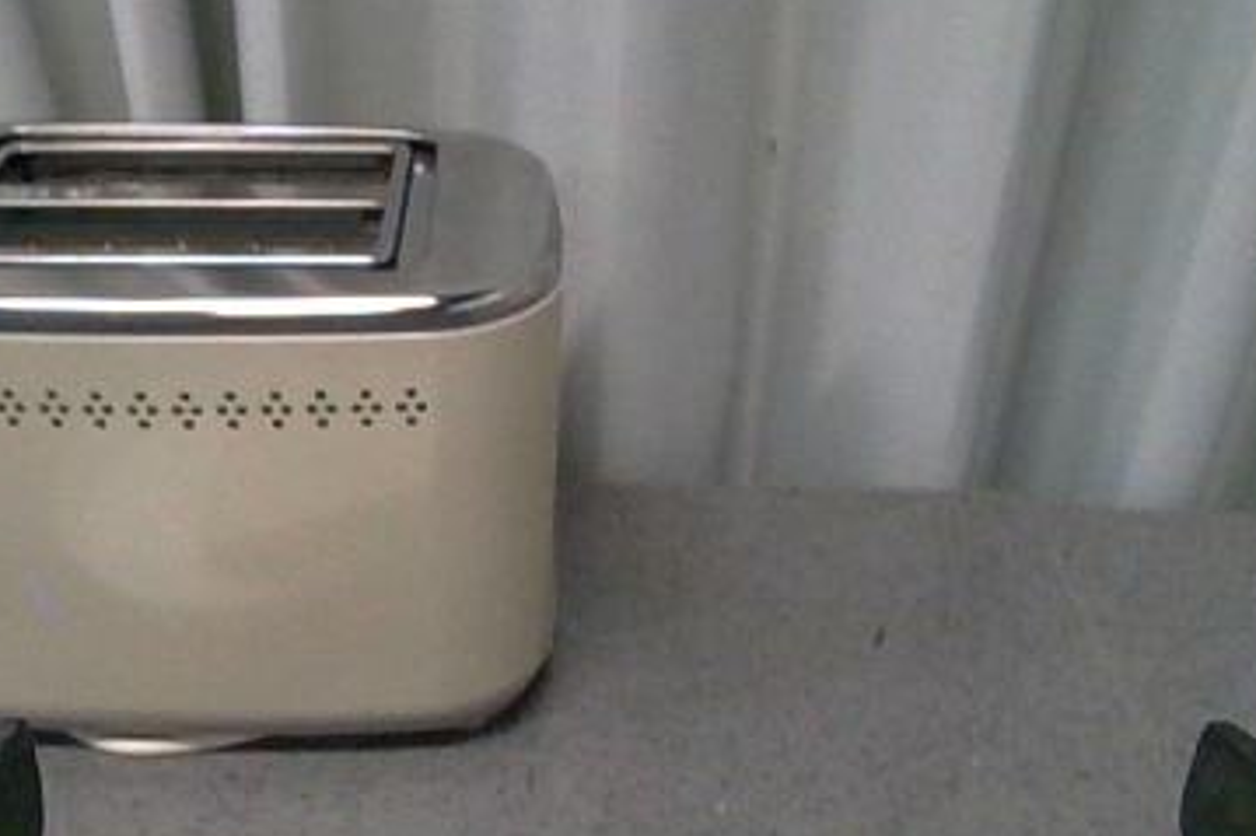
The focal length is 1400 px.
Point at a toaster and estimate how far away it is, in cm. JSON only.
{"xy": [176, 411], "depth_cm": 41.8}
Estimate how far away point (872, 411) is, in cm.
65.1
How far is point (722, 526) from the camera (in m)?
0.622
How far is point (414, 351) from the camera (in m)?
0.408
